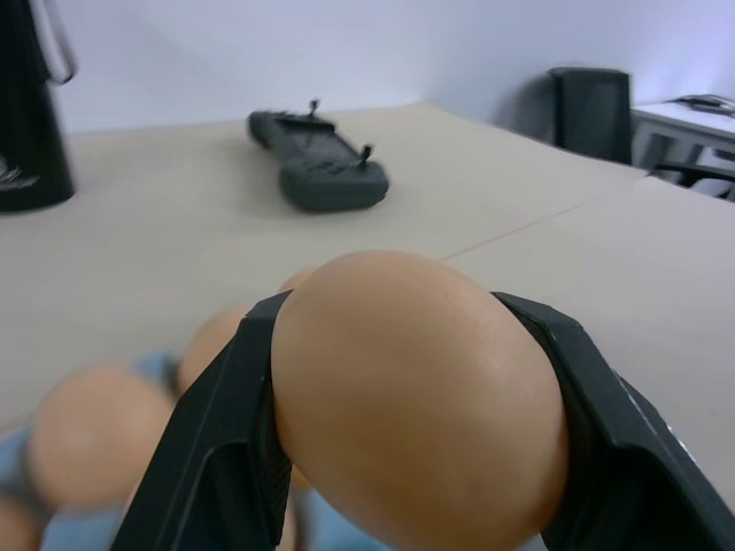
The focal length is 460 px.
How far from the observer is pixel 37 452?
0.412 feet

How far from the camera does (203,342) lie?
17.7cm

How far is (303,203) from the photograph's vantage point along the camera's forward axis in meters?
0.371

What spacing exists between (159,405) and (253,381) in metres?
0.096

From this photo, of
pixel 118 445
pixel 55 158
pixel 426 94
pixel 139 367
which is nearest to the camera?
pixel 118 445

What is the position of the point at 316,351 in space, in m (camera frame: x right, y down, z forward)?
(-0.007, 0.011, 0.064)

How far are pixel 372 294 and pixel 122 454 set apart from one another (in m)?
0.103

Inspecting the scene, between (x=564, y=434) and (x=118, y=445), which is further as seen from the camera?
(x=118, y=445)

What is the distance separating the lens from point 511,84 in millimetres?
891

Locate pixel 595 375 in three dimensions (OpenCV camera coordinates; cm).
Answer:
(3.2, 1.4, 6.4)

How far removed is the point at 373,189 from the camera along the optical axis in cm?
38.8

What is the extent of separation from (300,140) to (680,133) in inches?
49.16

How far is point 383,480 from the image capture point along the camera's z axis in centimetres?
5.9

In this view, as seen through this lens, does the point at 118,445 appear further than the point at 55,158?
No

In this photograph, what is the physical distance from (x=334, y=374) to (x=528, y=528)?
0.108 feet

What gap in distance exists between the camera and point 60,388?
0.139 meters

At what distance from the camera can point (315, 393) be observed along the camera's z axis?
63 mm

